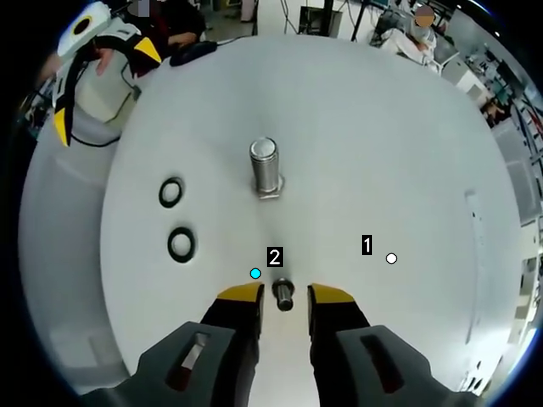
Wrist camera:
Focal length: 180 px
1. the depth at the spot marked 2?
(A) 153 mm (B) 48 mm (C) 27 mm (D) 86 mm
(A)
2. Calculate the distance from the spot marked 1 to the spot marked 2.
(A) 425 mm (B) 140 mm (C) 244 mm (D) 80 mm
(B)
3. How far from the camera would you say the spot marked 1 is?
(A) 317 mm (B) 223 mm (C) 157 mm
(C)
